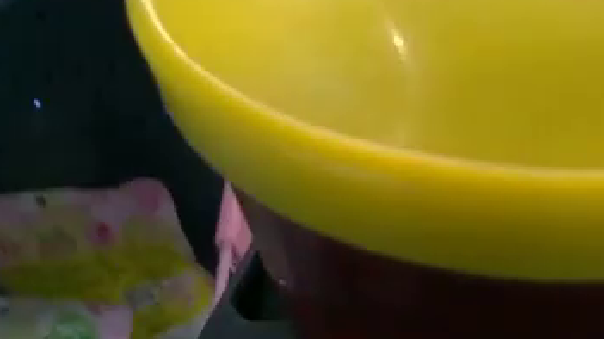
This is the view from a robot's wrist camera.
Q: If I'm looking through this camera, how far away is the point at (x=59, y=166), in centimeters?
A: It's roughly 41.7 cm from the lens.
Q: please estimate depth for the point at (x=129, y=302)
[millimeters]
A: Estimated at 465 mm.
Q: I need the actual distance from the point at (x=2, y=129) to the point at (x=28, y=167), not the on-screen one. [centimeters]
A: Close to 3.0 cm.
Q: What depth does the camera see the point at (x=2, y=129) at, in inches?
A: Roughly 16.0 in.
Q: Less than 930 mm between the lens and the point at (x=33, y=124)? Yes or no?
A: Yes.
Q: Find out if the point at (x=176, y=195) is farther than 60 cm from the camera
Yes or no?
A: No.
